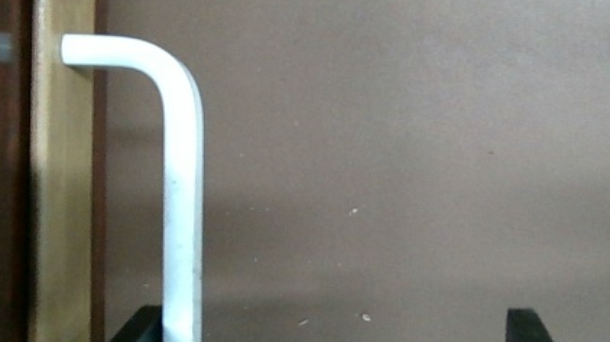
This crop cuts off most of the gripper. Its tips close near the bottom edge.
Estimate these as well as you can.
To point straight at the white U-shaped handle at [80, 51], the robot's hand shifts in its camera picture up.
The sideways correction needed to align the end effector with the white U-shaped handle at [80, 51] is 0.063 metres left.
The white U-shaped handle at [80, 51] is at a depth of 0.138 metres.
